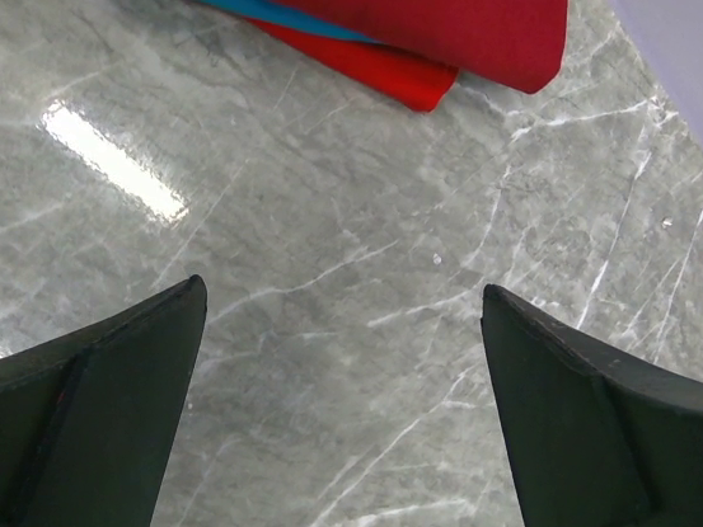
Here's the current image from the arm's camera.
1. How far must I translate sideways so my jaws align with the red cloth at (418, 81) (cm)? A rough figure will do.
4 cm right
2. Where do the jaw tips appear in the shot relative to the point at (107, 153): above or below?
below
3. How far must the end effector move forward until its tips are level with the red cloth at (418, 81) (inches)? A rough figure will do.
roughly 7 in
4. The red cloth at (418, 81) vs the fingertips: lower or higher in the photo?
higher
